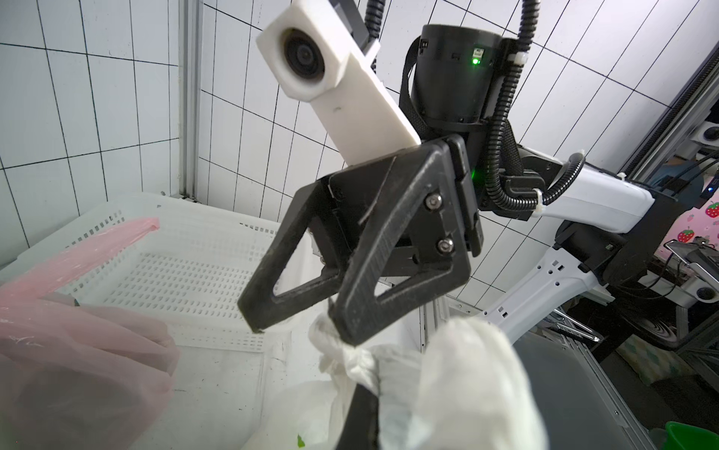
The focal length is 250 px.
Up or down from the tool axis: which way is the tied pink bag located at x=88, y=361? down
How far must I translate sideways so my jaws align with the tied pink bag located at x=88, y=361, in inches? left 10.2 in
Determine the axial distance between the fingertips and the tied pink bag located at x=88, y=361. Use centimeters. 9.2 cm
